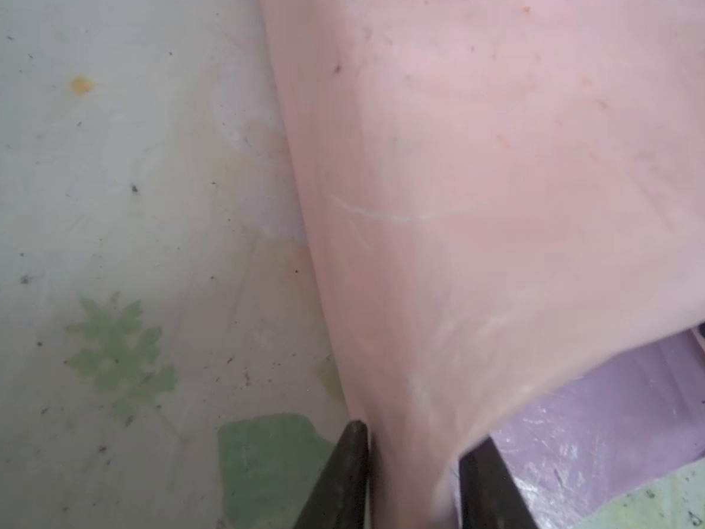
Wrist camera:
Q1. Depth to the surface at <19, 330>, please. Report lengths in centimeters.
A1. 12.8 cm

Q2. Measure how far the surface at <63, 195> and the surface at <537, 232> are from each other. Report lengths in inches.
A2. 5.5 in

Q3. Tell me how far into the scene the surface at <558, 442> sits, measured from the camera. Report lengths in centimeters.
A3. 14.1 cm

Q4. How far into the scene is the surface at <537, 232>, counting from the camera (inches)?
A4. 2.6 in

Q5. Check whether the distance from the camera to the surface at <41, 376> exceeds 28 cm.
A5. Nope

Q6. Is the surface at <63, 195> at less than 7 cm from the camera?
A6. Nope

